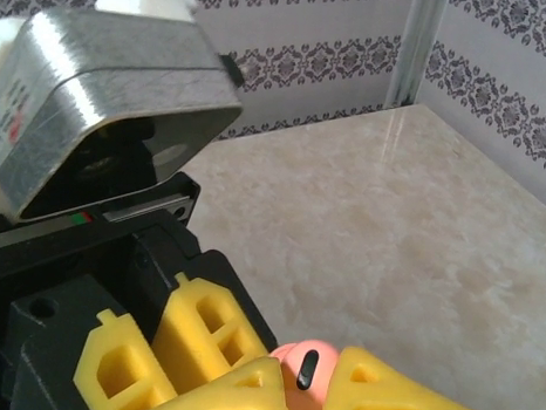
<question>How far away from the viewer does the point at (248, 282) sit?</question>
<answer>19.6 inches</answer>
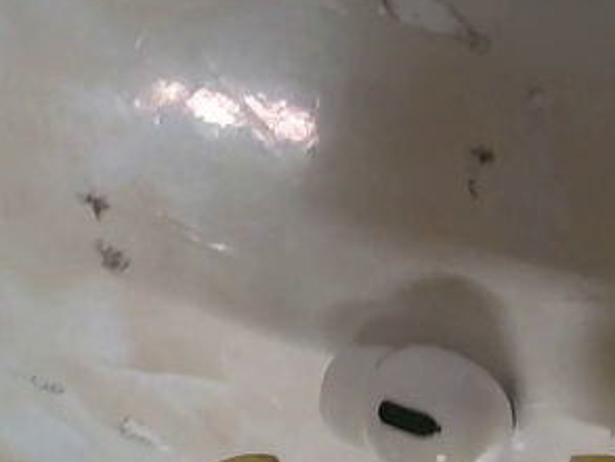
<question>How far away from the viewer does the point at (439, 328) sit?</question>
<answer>3.9 inches</answer>
